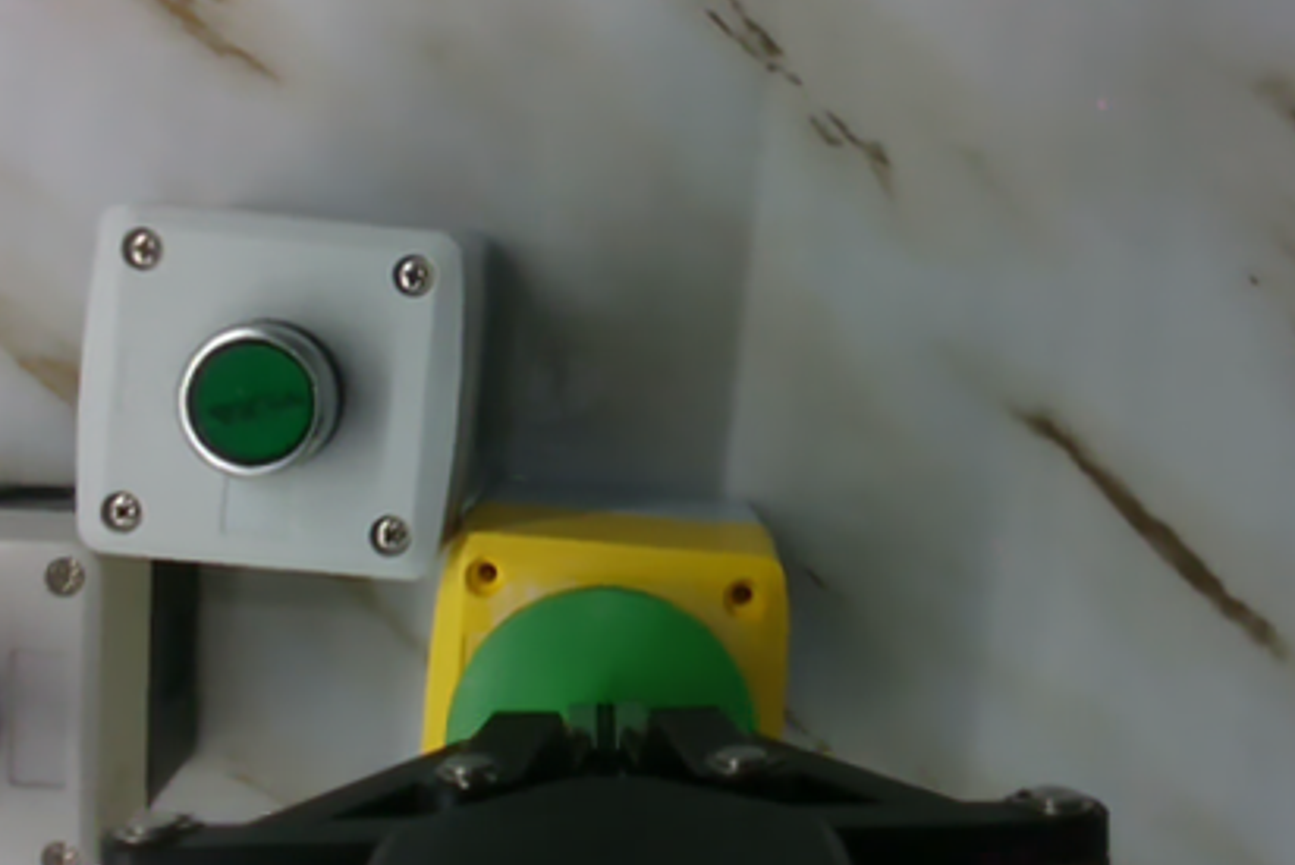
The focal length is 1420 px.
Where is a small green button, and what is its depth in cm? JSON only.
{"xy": [249, 401], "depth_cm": 26.6}
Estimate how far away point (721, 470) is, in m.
0.35
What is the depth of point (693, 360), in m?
0.35
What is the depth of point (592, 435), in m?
0.35
